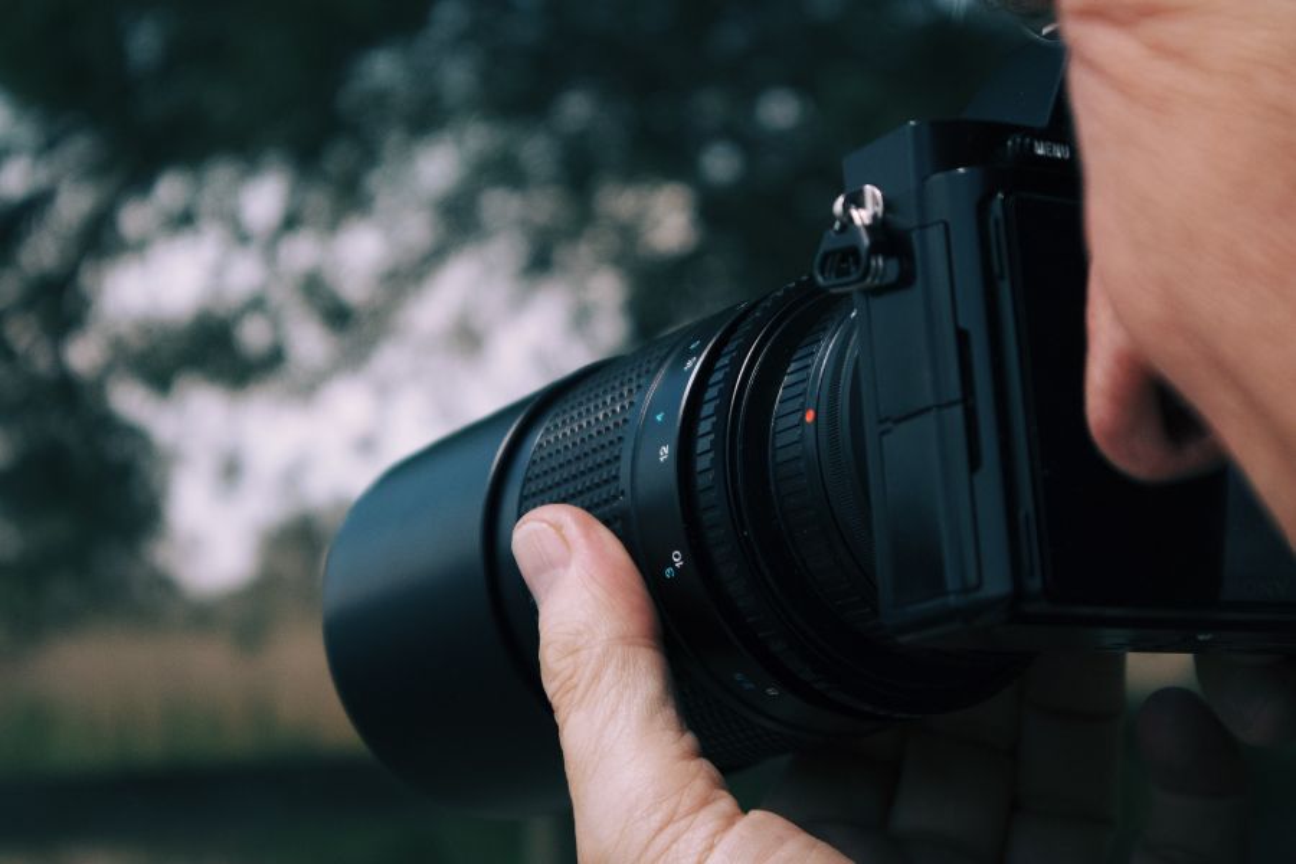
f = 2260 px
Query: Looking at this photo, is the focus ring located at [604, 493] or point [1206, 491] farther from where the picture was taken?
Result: The focus ring located at [604, 493]
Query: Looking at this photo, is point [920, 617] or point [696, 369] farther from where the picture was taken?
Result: Point [696, 369]
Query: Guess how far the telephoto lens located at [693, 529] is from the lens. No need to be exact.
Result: 15 inches
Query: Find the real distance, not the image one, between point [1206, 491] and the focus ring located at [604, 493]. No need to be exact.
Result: 4 inches
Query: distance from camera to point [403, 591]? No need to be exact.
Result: 17 inches
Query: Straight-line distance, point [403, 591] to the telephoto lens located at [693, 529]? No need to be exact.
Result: 3 inches
